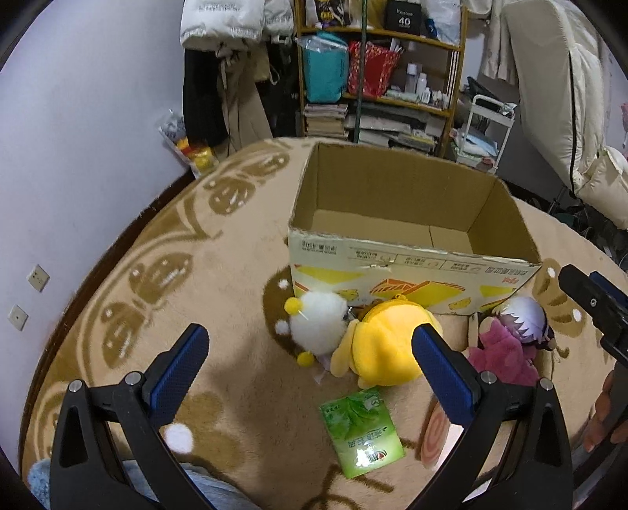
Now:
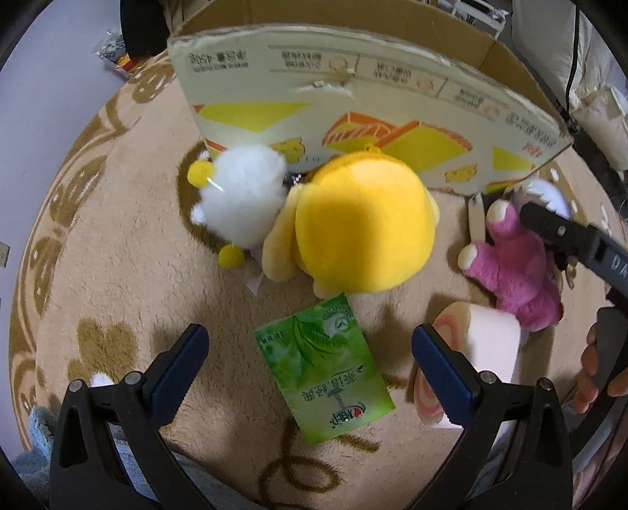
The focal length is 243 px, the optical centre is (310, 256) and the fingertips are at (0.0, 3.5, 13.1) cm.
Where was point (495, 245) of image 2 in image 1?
[484, 348]
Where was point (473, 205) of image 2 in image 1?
[472, 321]
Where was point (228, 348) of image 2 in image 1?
[294, 417]
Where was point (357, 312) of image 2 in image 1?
[384, 396]
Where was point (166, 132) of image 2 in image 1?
[249, 253]
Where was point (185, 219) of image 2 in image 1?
[269, 328]
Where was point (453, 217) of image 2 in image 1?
[456, 330]
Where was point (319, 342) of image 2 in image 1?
[361, 412]
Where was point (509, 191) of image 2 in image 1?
[497, 308]
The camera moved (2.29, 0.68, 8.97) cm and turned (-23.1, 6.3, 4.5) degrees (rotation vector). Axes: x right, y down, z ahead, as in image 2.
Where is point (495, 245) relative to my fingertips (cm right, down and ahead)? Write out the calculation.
In image 1: (484, 348)
Lens distortion: too large to triangulate
Estimated depth ≈ 13.6 cm
Right of the camera ≈ 13.3 cm
Down from the camera ≈ -0.8 cm
From the fingertips = (right, down, depth) - fingertips = (13.3, -0.8, 13.6) - (0.0, 3.5, 13.1) = (13.3, -4.3, 0.5) cm
If I closed now, would that point be between the fingertips? no
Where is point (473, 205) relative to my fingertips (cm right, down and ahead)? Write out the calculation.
In image 1: (472, 321)
Lens distortion: too large to triangulate
Estimated depth ≈ 16.5 cm
Right of the camera ≈ 13.5 cm
Down from the camera ≈ -4.2 cm
From the fingertips = (right, down, depth) - fingertips = (13.5, -4.2, 16.5) - (0.0, 3.5, 13.1) = (13.5, -7.7, 3.4) cm
If I closed now, would that point be between the fingertips? no
